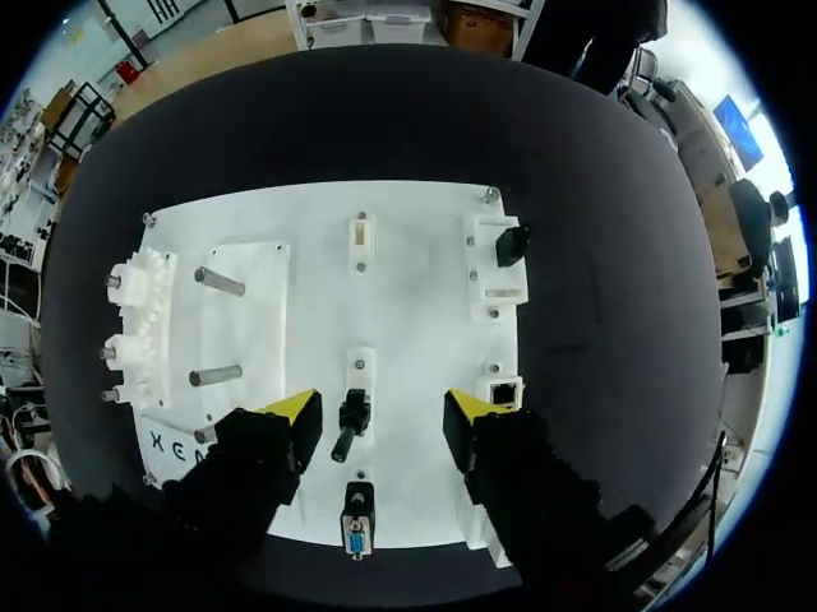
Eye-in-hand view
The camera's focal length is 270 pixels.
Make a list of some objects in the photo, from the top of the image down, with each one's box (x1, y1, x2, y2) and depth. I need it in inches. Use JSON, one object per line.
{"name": "white assembly board", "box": [134, 181, 518, 548], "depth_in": 5.8}
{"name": "black toggle switch", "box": [495, 224, 531, 268], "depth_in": 4.6}
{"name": "metal peg", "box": [194, 266, 245, 297], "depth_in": 4.1}
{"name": "metal peg", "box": [189, 365, 243, 388], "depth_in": 3.9}
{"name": "metal peg", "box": [194, 425, 217, 445], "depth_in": 3.7}

